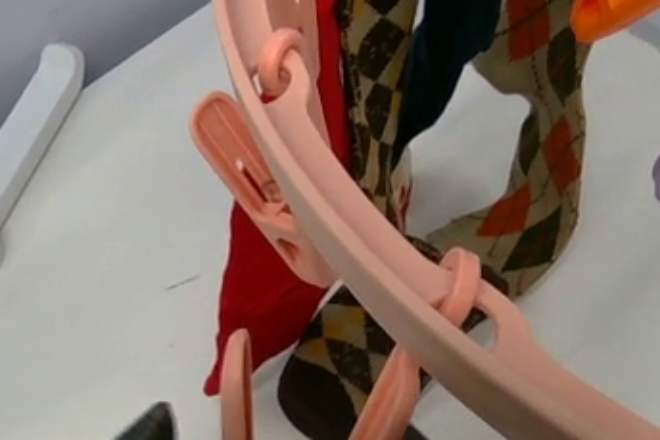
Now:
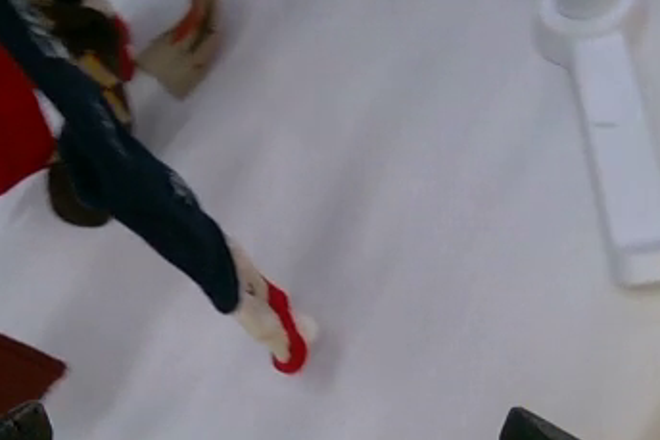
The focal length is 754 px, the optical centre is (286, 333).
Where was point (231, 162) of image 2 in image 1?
hidden
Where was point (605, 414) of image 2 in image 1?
out of view
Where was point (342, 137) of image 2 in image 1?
out of view
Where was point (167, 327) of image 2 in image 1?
out of view
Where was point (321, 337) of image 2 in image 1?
out of view
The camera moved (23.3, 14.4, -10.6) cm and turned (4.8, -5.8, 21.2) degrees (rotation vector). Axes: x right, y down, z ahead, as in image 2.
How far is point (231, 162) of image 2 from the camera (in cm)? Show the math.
In image 1: hidden, so can't triangulate
Depth ≈ 51.0 cm
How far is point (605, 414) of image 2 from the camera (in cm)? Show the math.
In image 1: out of view, so can't triangulate
Depth ≈ 35.1 cm
